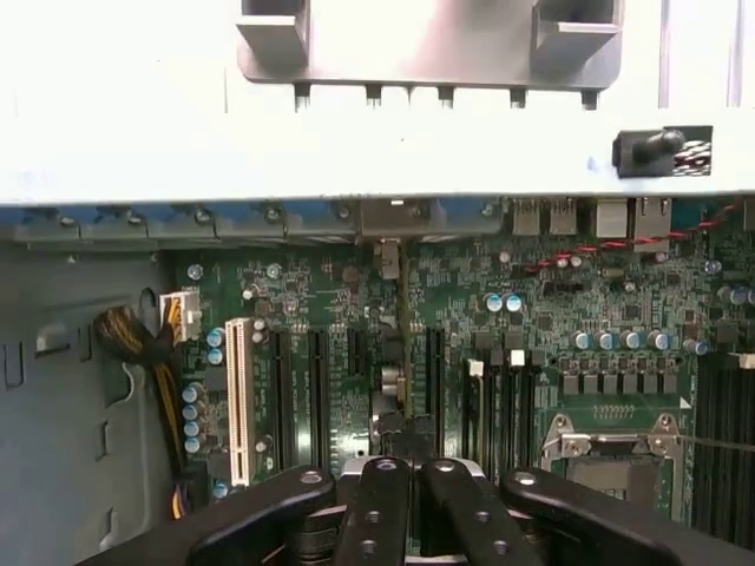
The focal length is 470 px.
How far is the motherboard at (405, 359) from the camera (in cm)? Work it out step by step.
Physical size ≈ 27.4 cm
Edge pixels: (183, 358), (701, 362)
Size in the image = √((701 - 183)² + (362 - 358)²) = 518 px
Depth = focal length · physical size / size in the image = 470 · 27.4 / 518 = 24.9 cm
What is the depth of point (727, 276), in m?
0.240
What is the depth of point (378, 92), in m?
0.255
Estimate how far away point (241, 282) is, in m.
0.243
